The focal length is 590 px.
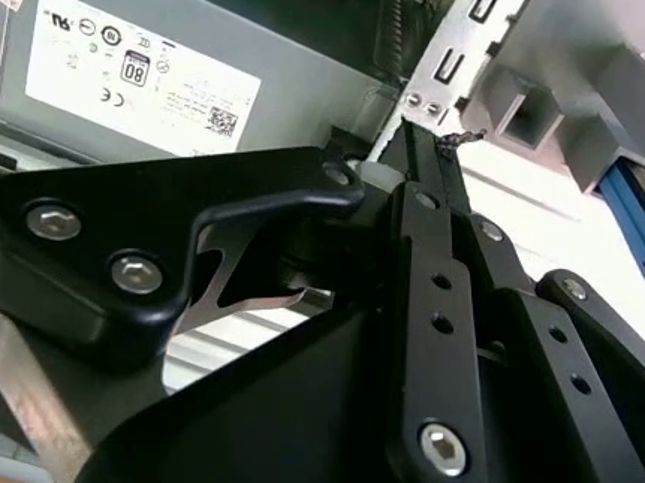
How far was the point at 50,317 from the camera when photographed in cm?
7.3

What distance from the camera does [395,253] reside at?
0.099 meters

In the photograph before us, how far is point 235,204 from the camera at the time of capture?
94mm

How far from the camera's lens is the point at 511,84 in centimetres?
32.5

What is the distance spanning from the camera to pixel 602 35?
12.74 inches

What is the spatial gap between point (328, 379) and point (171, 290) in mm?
23

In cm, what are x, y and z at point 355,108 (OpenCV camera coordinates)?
(1.2, -4.8, 20.8)

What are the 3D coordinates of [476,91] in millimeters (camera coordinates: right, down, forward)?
(96, -93, 355)

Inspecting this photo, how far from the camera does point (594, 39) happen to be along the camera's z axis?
12.81 inches

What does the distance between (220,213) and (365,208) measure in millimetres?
35

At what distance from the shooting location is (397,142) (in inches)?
5.99

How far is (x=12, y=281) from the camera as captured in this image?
0.240ft

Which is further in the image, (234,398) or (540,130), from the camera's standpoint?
(540,130)

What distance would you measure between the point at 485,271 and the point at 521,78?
0.896 ft

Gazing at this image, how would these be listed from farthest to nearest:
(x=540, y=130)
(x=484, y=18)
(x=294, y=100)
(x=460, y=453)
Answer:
(x=540, y=130) → (x=294, y=100) → (x=484, y=18) → (x=460, y=453)

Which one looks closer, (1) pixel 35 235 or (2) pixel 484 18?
(1) pixel 35 235

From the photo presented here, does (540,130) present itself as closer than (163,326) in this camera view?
No

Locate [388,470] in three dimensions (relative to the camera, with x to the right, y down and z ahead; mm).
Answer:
(7, 24, 63)

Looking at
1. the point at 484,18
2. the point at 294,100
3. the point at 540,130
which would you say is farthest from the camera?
the point at 540,130

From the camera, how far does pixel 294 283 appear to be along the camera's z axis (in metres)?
0.110

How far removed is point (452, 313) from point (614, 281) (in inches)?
15.90

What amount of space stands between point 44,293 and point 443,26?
0.142m

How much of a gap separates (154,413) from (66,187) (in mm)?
35
